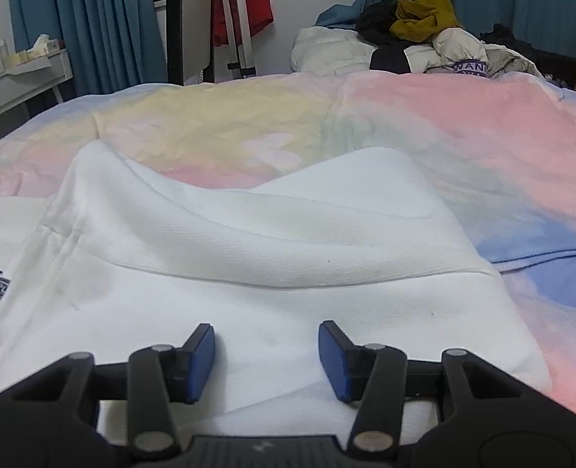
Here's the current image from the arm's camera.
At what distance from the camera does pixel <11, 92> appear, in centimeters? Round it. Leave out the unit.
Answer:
117
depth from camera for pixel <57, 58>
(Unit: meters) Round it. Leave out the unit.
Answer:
1.41
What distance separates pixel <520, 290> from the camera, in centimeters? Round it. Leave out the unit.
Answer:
21
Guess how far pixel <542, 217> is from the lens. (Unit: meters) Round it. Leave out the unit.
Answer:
0.28
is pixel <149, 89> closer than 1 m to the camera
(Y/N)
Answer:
Y.
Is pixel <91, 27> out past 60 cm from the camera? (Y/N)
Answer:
Y.
